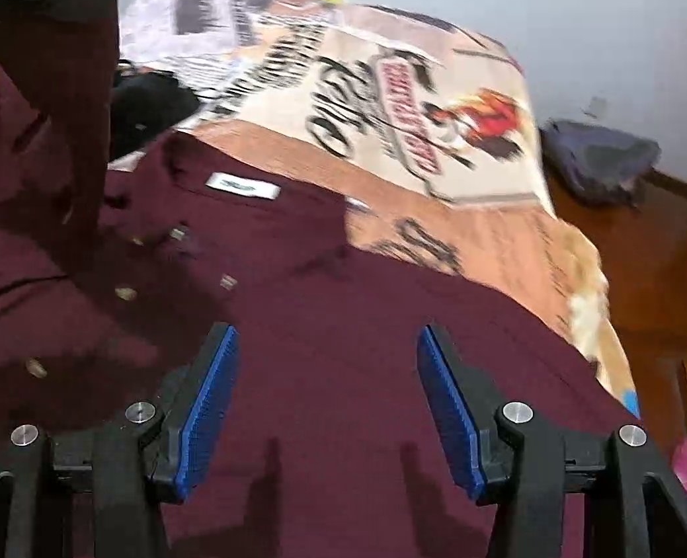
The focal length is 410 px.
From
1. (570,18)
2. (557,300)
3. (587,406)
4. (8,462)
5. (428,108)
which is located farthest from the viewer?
(570,18)

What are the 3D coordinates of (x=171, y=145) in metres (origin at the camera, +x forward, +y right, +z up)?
(0.335, -0.157, 0.120)

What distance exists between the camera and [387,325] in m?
0.262

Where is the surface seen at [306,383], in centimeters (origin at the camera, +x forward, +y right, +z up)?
(22.6, -2.0, -5.9)

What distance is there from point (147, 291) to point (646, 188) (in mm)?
2000

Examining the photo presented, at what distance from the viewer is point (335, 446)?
0.641 ft

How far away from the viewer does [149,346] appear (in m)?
0.244

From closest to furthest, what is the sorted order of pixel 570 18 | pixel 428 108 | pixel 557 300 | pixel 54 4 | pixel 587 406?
pixel 54 4 → pixel 587 406 → pixel 557 300 → pixel 428 108 → pixel 570 18

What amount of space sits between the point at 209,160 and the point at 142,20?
17.03 inches

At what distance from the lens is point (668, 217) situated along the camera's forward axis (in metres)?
1.368

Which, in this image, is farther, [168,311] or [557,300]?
[557,300]

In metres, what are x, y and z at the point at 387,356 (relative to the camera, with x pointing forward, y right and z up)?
(0.240, 0.026, -0.046)

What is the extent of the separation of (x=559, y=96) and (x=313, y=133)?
1414 millimetres

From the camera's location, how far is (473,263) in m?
0.331

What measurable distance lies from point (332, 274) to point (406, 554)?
0.204 metres

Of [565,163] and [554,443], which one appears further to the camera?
[565,163]

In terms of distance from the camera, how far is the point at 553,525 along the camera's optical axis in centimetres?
5.0

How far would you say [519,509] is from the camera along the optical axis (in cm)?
5.5

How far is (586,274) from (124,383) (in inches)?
16.28

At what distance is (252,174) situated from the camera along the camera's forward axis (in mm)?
362

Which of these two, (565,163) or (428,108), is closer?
(428,108)

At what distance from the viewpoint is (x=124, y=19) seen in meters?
0.536

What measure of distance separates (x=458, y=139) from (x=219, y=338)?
0.519 m
